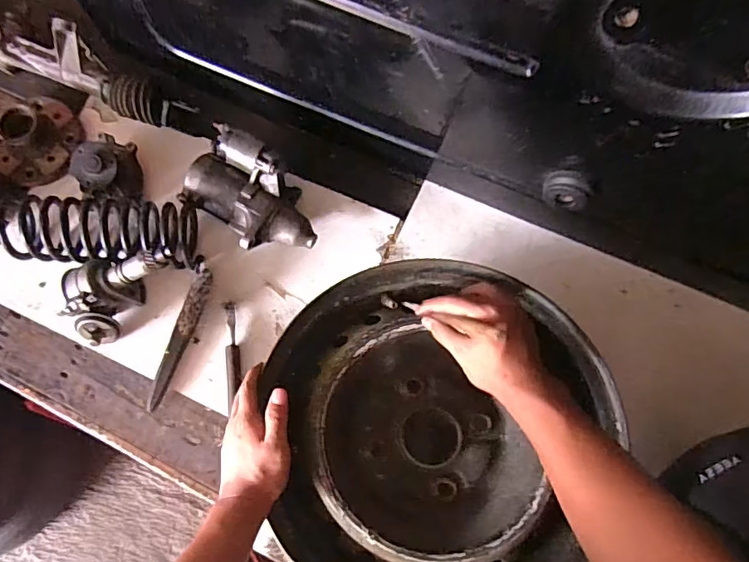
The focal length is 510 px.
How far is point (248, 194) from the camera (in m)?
0.666
